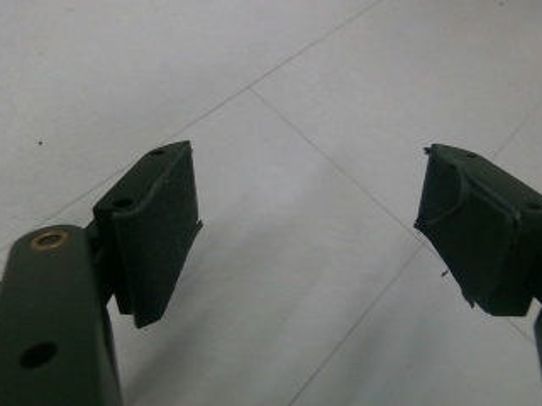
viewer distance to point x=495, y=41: 18.0 centimetres
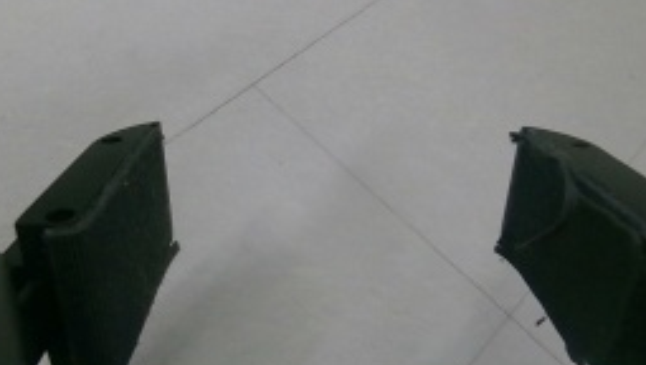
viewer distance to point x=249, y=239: 13.4 centimetres
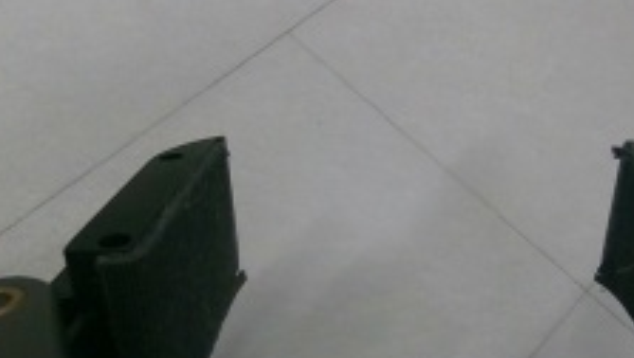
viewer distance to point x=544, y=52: 15.5 centimetres
